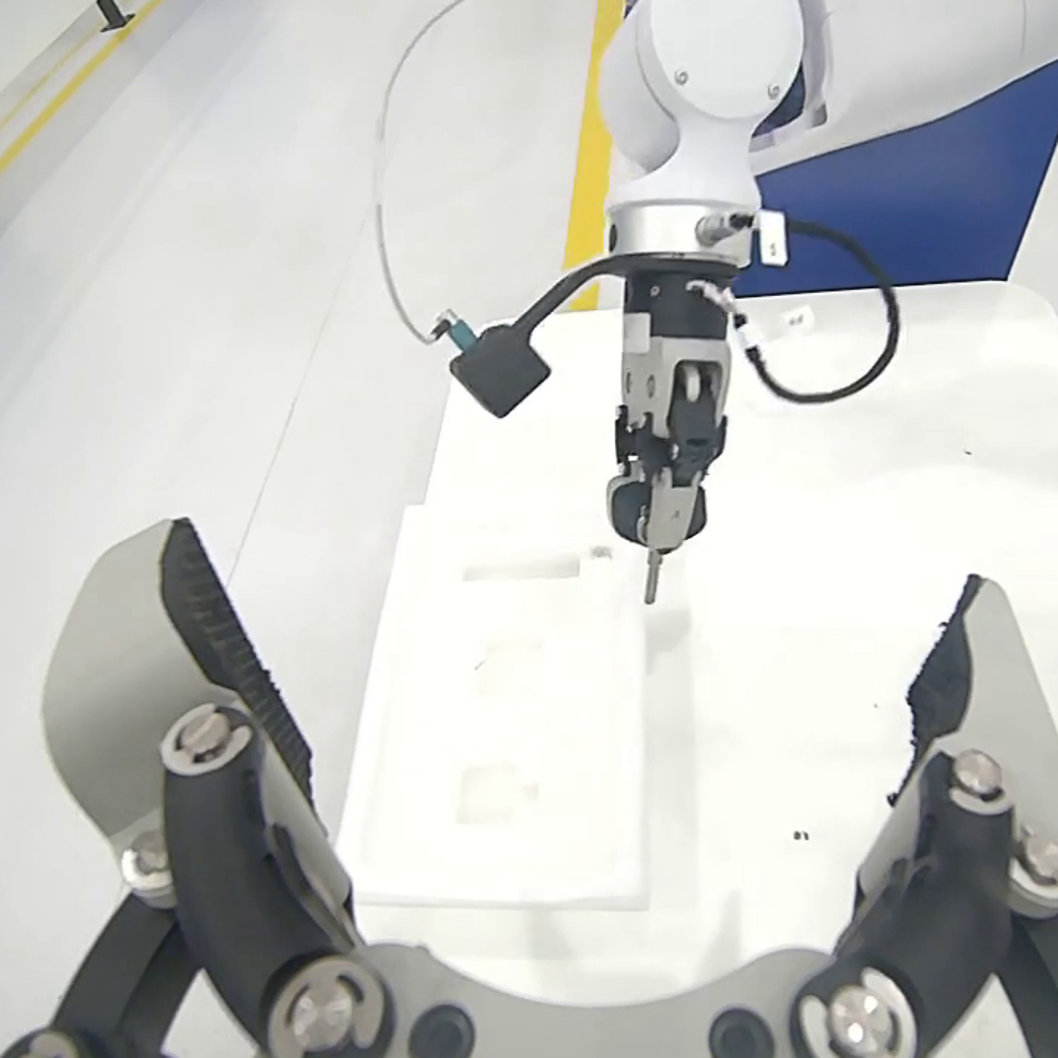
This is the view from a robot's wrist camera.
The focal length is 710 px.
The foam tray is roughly 19.8 cm across.
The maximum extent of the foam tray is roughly 27.9 cm.
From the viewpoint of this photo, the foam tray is 49.7 cm away.
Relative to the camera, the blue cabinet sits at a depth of 68.1 cm.
